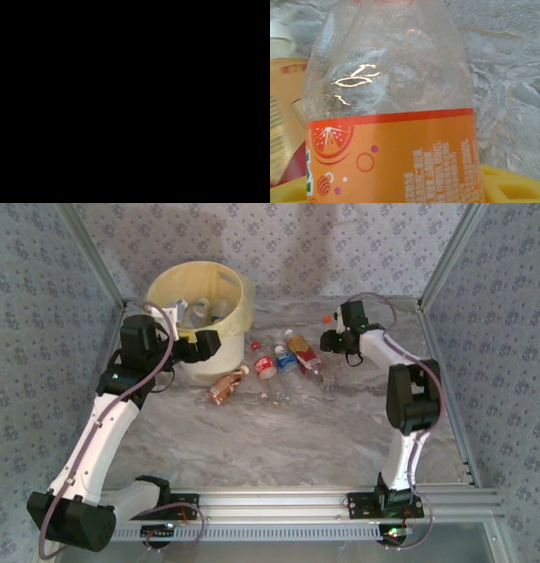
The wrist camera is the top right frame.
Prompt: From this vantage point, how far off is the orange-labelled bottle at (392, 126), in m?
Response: 0.050 m

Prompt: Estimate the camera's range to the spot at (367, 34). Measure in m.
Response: 0.067 m

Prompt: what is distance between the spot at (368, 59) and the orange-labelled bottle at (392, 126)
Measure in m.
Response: 0.024 m

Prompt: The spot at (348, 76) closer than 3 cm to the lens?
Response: no

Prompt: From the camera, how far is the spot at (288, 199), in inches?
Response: 2.6 in

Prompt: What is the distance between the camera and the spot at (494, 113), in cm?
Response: 15.9 cm

